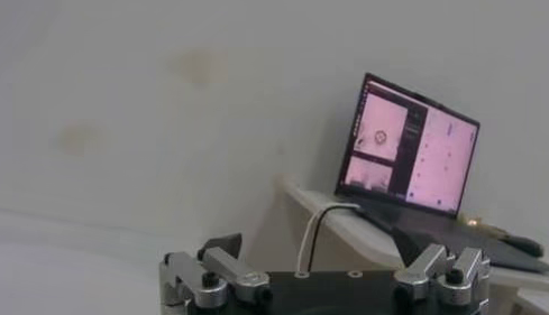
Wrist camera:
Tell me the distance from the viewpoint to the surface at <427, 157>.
about 82.8 cm
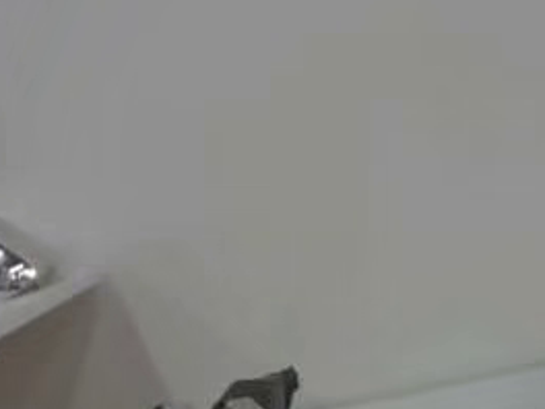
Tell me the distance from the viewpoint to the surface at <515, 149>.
about 66.5 cm
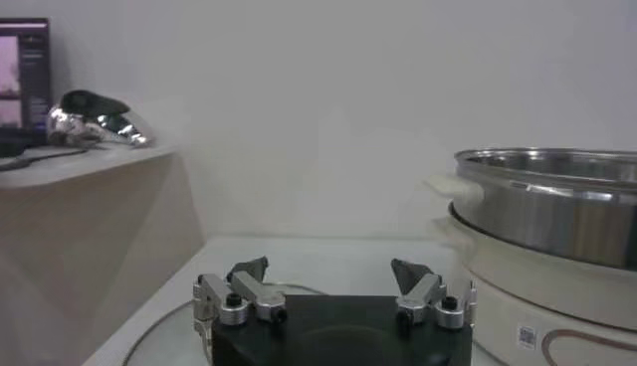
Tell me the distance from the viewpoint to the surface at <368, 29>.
about 64.0 cm
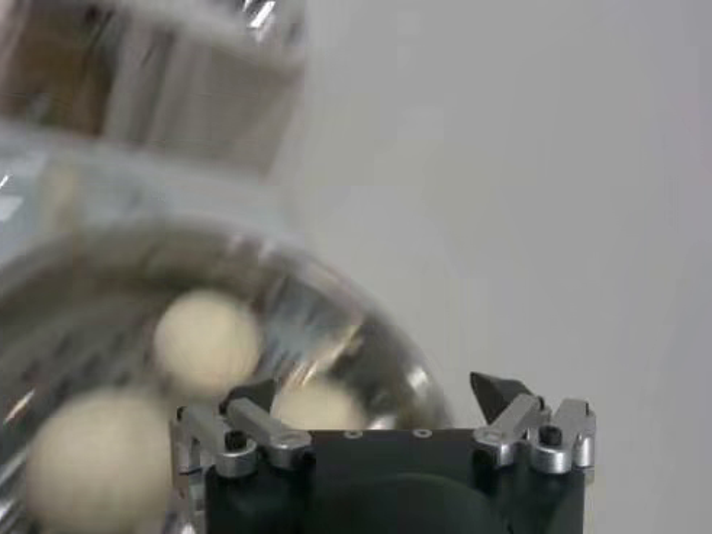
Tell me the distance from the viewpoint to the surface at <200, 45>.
about 123.5 cm
